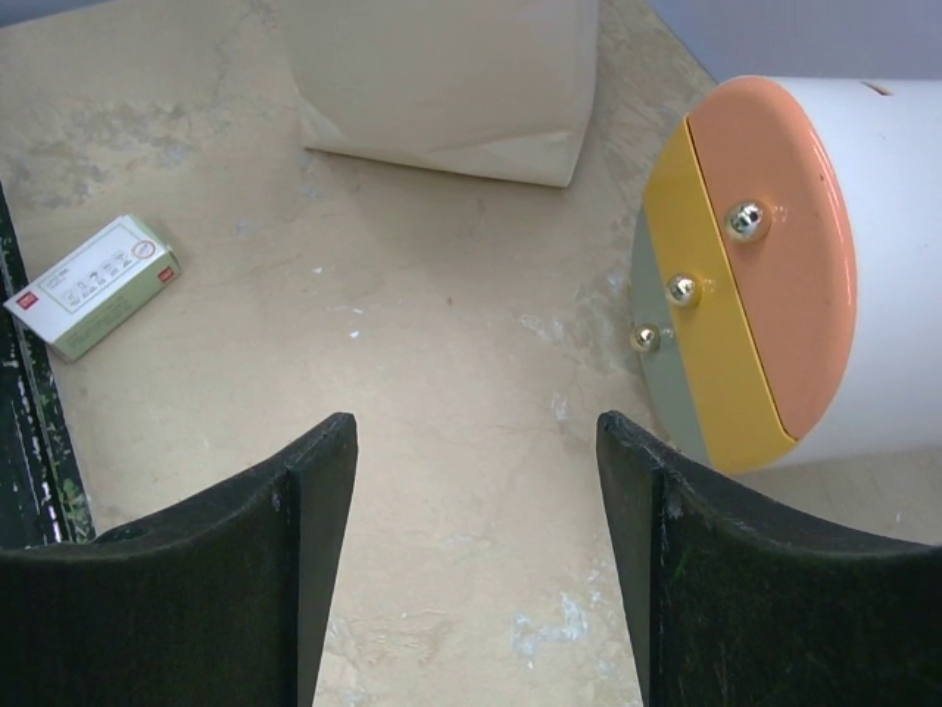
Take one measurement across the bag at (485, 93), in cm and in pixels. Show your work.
True size ≈ 25.6 cm
Edges: (299, 93), (593, 93)
Size in pixels = 593 − 299 = 294 px
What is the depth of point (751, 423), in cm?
32.2
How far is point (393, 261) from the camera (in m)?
0.519
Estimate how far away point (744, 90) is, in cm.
31.1
